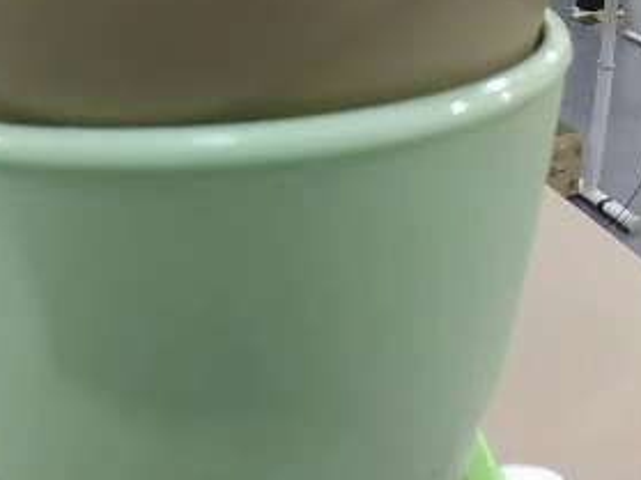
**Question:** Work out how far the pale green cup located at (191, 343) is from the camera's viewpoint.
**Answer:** 6.6 centimeters

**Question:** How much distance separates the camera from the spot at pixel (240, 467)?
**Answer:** 7.5 centimeters

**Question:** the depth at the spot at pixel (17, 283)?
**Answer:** 6.4 centimeters

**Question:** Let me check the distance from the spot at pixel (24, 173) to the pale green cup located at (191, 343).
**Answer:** 1.9 centimeters

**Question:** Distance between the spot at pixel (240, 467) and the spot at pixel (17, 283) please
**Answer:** 2.7 centimeters

